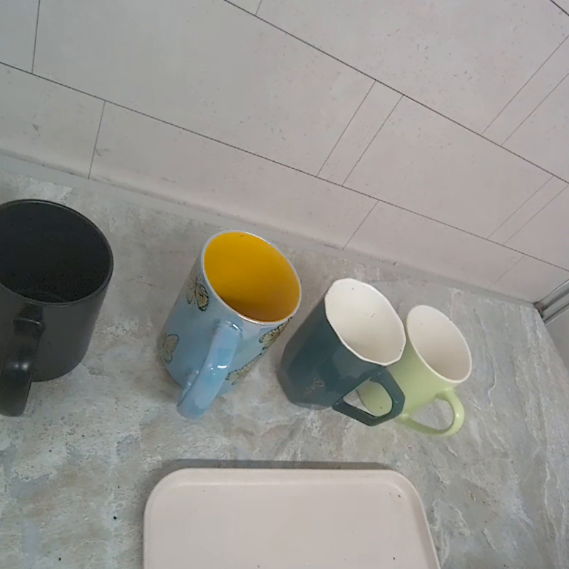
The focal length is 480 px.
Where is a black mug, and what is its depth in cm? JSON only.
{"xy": [42, 252], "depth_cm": 34.8}
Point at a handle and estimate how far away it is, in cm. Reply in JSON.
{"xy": [203, 383], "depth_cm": 33.2}
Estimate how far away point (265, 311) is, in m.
0.407
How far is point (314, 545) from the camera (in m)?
0.405
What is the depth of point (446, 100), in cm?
52.4
